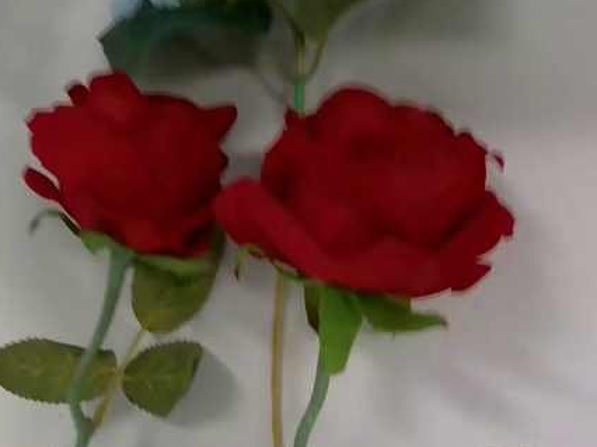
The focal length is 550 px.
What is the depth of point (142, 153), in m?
0.195
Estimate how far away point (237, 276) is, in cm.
24.0
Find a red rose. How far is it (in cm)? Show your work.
Pixel: (359, 189)
Endpoints: (273, 147), (487, 250)
Span in pixels = sqrt((487 - 273)^2 + (250 - 147)^2) = 237 px
Actual span: about 6.8 cm
Distance from the camera = focal length * actual span / span in pixels = 550 * 6.8 / 237 = 15.8 cm
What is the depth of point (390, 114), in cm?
16.0
